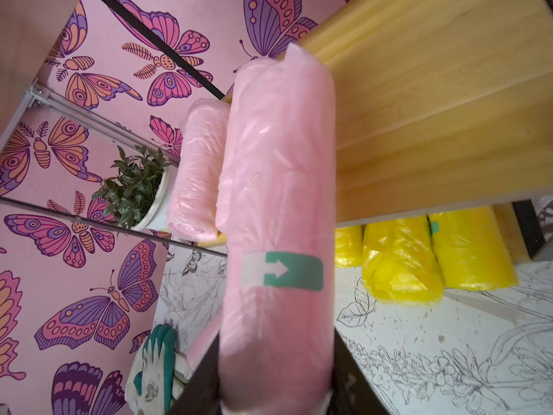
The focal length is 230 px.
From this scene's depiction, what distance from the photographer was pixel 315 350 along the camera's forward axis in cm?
7.1

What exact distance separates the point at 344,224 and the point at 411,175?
48 millimetres

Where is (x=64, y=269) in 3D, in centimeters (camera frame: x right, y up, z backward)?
(-49.4, -13.4, -54.4)

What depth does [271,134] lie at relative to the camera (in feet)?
0.310

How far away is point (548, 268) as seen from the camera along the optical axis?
20.7 centimetres

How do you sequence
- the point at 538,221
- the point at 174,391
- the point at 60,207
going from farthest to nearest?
the point at 60,207 → the point at 174,391 → the point at 538,221

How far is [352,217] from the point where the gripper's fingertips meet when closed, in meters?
0.084

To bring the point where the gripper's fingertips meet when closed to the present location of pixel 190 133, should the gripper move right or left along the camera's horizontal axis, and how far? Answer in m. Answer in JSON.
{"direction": "left", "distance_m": 0.088}

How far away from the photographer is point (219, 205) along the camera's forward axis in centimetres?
16.9

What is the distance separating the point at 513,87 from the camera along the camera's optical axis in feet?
0.371

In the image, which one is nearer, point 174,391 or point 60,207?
point 174,391

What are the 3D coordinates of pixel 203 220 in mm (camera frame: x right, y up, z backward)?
(-65, -10, -207)

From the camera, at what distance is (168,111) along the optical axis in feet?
2.002

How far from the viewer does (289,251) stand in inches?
2.98

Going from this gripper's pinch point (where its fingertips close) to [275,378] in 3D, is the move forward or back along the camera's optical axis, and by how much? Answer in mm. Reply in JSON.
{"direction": "back", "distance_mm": 30}

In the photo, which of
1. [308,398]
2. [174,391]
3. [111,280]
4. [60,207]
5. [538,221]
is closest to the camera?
[308,398]

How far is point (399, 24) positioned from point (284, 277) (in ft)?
0.637

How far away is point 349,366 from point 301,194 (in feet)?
0.172

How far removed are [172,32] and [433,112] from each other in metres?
0.490

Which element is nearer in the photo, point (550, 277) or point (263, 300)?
point (263, 300)

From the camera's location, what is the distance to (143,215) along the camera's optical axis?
1.518 ft

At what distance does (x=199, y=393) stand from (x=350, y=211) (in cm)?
11.9

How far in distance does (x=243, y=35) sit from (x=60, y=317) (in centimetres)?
68.4

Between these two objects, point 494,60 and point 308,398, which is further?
point 494,60

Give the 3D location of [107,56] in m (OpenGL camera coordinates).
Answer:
(-0.355, 0.296, -0.483)

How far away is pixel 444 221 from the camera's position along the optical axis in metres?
0.220

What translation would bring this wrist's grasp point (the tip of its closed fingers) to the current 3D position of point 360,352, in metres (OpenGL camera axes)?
(0.099, -0.112, -0.184)
